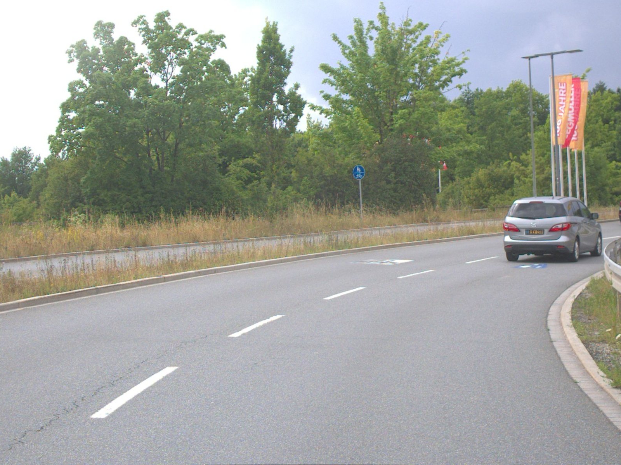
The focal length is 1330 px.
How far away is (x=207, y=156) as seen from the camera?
55.5m

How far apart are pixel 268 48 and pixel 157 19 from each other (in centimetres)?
622

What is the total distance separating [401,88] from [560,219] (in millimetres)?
32158

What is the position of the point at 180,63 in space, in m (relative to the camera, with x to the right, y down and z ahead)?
(-5.06, -6.57, 51.79)

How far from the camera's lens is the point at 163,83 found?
51043mm

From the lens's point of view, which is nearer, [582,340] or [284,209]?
[582,340]

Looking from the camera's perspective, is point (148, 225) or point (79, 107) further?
point (79, 107)

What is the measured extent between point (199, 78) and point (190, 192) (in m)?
4.74

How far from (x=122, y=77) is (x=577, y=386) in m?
40.5

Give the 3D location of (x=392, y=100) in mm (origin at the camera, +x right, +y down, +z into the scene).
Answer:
(4070, -6457, 65729)

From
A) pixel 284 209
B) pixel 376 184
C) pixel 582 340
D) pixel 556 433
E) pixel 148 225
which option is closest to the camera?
pixel 556 433

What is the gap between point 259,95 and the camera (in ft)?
175

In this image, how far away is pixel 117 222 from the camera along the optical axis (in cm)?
4235

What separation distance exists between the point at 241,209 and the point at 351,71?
476 inches

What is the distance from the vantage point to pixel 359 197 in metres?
59.3

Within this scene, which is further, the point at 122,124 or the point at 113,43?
the point at 113,43

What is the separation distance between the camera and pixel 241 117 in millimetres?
59903

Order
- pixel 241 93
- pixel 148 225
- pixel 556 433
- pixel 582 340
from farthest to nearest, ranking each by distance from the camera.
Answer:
pixel 241 93
pixel 148 225
pixel 582 340
pixel 556 433

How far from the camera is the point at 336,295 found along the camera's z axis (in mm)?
21956

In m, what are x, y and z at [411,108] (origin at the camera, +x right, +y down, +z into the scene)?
(5.06, -6.14, 66.25)

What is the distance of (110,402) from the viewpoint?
33.6ft

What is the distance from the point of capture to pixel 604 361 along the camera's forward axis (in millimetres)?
13429

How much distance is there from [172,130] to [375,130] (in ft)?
38.6
